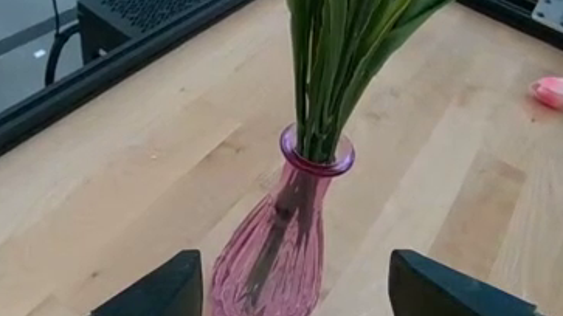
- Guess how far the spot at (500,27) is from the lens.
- Depth: 70.8 cm.
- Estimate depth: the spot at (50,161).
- The spot at (50,161) sits about 38.3 cm away.
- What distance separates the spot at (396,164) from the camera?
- 46.7 cm from the camera.
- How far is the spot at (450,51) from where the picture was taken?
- The camera is 63.5 cm from the spot at (450,51).
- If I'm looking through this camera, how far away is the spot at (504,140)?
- Depth: 52.9 cm.
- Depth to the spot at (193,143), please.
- 43.1 cm, roughly.
